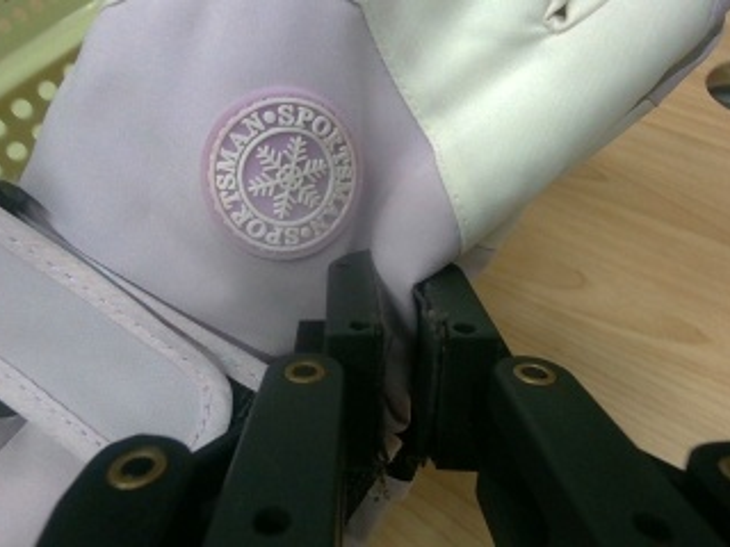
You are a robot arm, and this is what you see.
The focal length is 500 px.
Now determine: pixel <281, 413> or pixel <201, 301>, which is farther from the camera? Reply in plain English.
Pixel <201, 301> is farther.
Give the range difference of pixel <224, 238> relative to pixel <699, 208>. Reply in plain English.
-156 millimetres, approximately.
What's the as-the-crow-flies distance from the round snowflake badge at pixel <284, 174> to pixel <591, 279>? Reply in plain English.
Roughly 185 millimetres in a straight line.
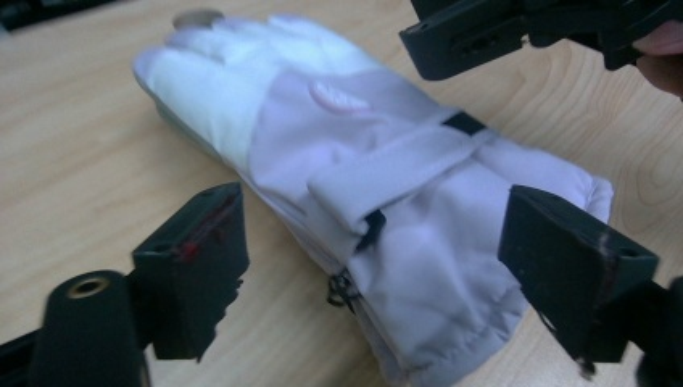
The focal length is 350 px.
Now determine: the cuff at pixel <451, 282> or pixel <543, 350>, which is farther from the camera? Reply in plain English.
Pixel <543, 350> is farther.
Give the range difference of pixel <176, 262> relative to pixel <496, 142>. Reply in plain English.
-87 millimetres, approximately.
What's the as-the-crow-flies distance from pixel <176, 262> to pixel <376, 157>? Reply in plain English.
Roughly 86 millimetres in a straight line.
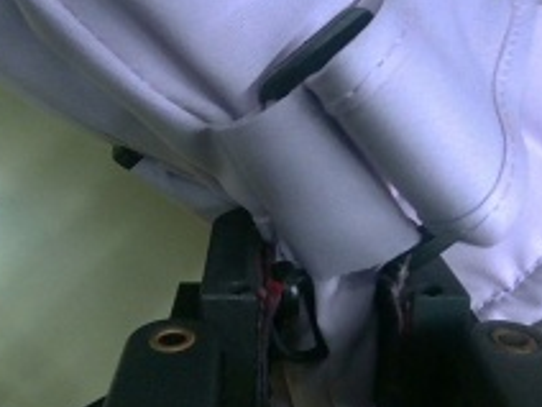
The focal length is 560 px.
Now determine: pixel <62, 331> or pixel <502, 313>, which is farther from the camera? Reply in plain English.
Pixel <62, 331> is farther.
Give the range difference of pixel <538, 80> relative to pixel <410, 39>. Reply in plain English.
36 millimetres, approximately.
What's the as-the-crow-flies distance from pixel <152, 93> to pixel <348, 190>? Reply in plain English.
Roughly 28 millimetres in a straight line.
